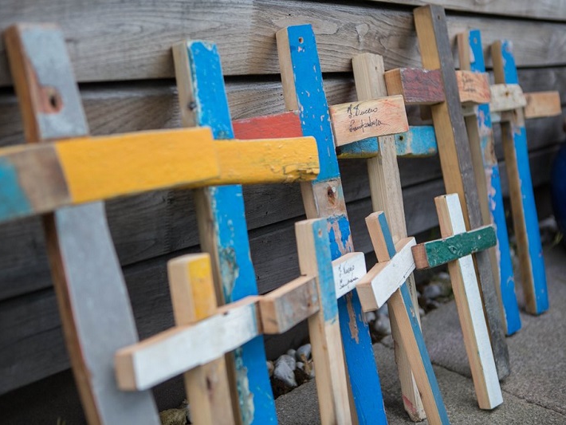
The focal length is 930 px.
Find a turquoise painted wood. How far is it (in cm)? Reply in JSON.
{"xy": [333, 216], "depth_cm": 89.3}
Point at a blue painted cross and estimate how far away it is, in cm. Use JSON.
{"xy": [491, 185], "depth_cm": 115.7}
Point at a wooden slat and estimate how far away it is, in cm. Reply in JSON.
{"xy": [223, 223], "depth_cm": 77.0}
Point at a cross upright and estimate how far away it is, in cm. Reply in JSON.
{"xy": [452, 146], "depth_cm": 105.3}
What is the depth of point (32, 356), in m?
0.793
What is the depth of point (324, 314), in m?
0.806
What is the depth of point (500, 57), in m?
1.216
